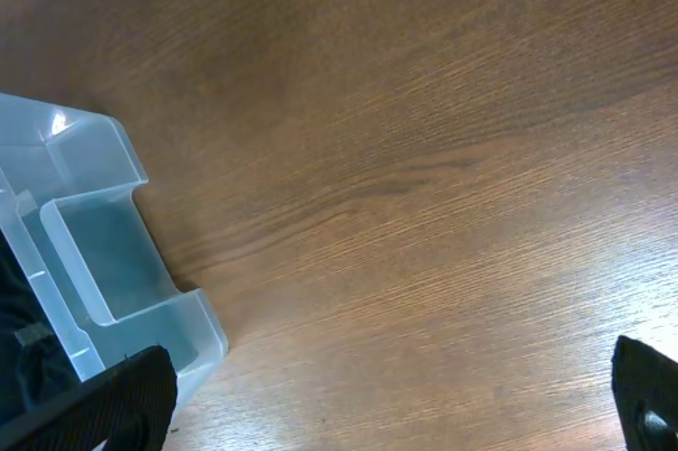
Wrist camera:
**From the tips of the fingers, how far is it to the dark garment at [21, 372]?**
I'd put it at 387 millimeters.

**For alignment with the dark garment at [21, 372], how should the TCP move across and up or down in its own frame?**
You'd move 287 millimeters to the left and 185 millimeters down.

